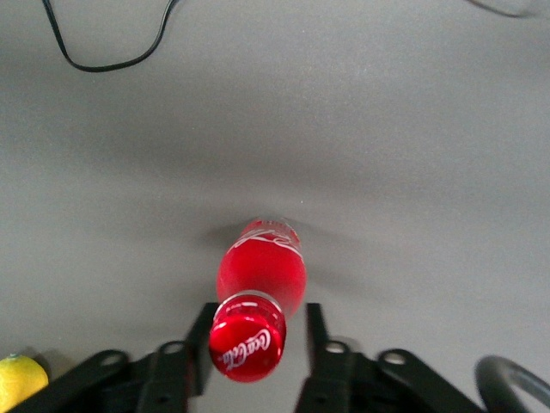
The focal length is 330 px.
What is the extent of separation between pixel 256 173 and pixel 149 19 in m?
0.16

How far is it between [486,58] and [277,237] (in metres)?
0.24

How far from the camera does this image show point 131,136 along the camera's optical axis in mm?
288

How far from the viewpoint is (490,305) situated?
0.30 meters

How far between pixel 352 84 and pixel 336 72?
0.02 meters

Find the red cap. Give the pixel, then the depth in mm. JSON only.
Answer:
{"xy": [247, 338], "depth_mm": 110}

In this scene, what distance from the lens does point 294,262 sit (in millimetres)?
176

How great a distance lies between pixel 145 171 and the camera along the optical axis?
11.42 inches

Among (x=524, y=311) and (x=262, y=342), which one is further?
(x=524, y=311)

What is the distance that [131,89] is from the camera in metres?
0.28

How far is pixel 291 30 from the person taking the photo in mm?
279

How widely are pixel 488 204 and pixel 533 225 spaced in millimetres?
45

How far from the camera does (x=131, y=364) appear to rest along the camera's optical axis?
4.21 inches

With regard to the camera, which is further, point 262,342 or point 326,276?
point 326,276

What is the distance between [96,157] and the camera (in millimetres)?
289

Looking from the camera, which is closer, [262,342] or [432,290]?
[262,342]

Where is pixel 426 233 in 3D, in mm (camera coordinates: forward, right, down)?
(293, 131, 24)

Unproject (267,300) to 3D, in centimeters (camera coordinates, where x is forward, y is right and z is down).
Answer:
(12.2, -0.4, 3.5)
